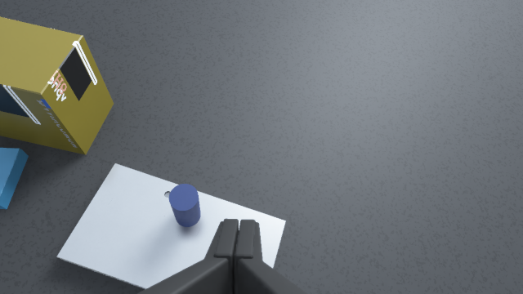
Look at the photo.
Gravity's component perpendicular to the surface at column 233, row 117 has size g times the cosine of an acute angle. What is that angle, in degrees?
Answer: 0
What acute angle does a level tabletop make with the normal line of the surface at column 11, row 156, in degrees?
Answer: 89
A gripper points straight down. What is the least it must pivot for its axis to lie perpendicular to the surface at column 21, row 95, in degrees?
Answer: 90
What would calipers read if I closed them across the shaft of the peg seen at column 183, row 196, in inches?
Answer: 0.8
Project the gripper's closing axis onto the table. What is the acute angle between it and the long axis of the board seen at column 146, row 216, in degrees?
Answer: 15
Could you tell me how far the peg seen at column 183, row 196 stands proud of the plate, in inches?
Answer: 1.6
